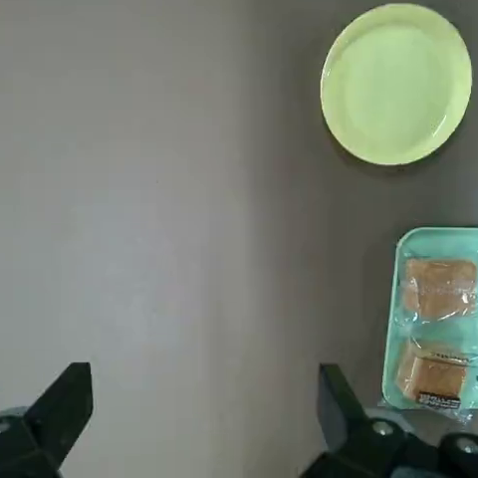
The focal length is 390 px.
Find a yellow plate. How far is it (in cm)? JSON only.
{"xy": [397, 69], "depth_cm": 47.4}
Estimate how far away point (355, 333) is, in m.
0.55
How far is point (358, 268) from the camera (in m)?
0.53
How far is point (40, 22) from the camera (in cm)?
46.1
